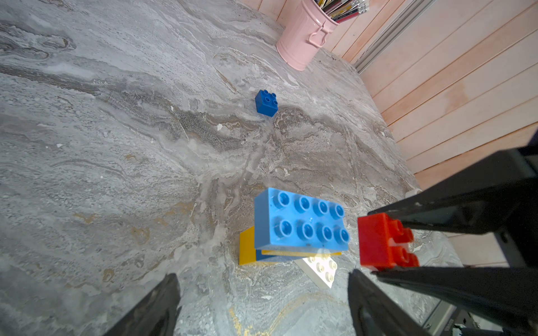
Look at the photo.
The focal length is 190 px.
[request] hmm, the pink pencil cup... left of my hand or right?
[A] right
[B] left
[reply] [A]
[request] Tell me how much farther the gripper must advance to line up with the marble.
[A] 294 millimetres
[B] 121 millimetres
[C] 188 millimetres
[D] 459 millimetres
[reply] [B]
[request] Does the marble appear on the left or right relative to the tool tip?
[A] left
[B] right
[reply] [A]
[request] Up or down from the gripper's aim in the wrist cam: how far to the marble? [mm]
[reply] up by 15 millimetres
